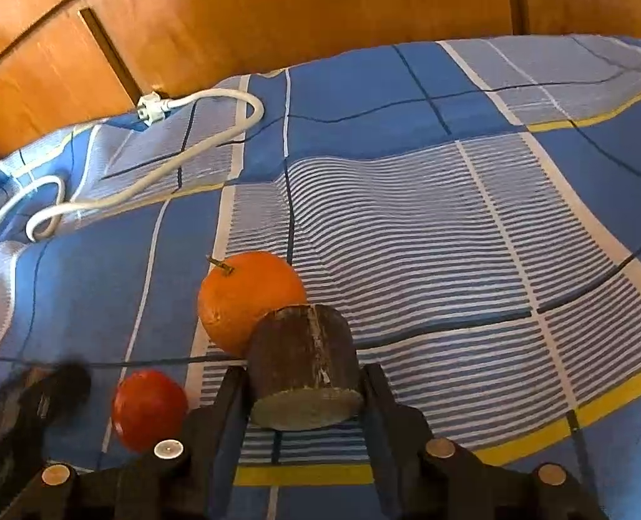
The camera's distance to point (526, 40) is greater than its distance to point (626, 224) by 0.130 m.
The vector from point (120, 340) to point (592, 283) has a length of 0.205 m.
Point (526, 40) and point (468, 447) sit about 0.323 m from each other.
Point (468, 447) appears at a camera distance of 0.098 m.
Along the camera's viewing axis, point (592, 283) is 0.119 m out.
In the depth comparison of point (233, 200) and point (120, 340), the closer one is point (120, 340).
Between point (233, 200) and point (626, 224), the distance is 0.197 m.
The distance between the lens and point (201, 247) is 0.187 m.
